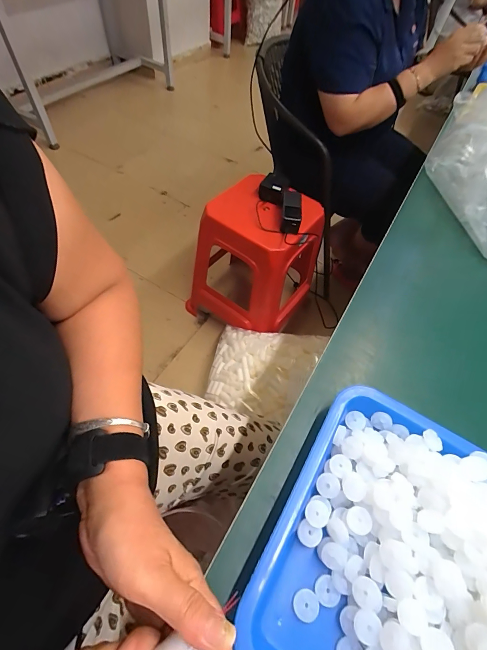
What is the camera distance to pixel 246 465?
560 millimetres

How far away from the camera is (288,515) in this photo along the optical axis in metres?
0.29

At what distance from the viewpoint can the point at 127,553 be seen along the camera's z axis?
0.20 m

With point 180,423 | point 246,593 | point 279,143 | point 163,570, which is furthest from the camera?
point 279,143

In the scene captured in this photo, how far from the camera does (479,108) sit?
2.275ft

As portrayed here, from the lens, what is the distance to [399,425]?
346 mm

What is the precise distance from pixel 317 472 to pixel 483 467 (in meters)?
0.16

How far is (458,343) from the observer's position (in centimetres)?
54.2

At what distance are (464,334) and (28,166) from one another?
0.62m

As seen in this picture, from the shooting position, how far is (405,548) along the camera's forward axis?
0.27 metres

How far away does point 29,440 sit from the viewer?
0.729ft

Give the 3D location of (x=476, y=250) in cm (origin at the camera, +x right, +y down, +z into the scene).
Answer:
(40.6, -13.0, 56.6)

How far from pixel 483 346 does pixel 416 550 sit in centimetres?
39.0

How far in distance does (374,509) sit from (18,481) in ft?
0.92

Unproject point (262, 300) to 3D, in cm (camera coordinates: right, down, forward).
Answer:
(6.1, -8.0, 105.4)

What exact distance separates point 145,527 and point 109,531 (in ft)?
0.07

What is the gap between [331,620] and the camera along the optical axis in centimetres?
26.9

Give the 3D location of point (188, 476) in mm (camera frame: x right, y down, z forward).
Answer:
(-85, 236, 508)

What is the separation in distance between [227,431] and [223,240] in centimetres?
61.6

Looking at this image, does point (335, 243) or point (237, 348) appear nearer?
point (237, 348)

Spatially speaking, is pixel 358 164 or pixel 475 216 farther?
pixel 358 164

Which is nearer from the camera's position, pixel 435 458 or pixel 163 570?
pixel 163 570

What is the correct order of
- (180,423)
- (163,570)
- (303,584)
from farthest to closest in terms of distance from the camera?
(180,423) → (303,584) → (163,570)
